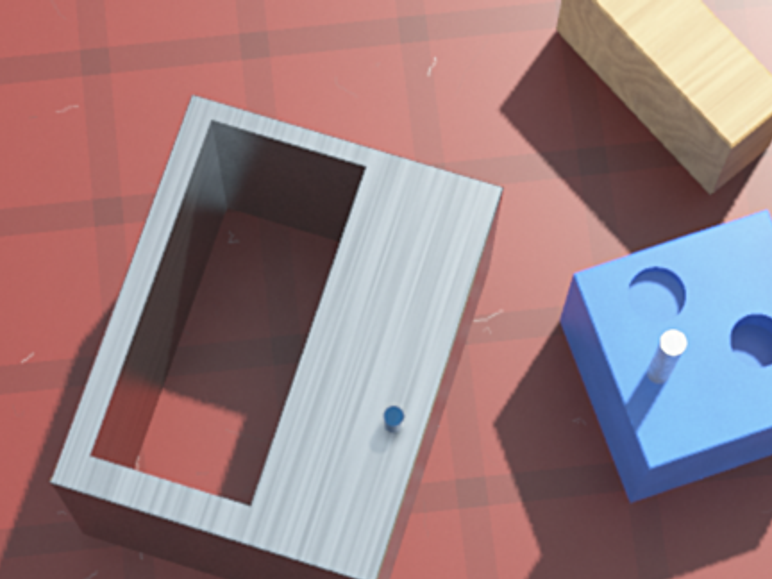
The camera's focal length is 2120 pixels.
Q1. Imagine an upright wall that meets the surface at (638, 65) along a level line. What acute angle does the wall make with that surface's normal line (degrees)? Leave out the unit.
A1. 89

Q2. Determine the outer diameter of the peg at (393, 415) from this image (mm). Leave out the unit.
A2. 6

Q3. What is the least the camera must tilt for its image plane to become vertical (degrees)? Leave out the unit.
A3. 72

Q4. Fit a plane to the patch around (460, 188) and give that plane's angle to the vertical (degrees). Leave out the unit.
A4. 90

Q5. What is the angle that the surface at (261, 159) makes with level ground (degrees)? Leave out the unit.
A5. 90

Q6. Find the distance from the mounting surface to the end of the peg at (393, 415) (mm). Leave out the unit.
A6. 7

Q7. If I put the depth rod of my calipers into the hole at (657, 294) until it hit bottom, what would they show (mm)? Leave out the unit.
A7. 4

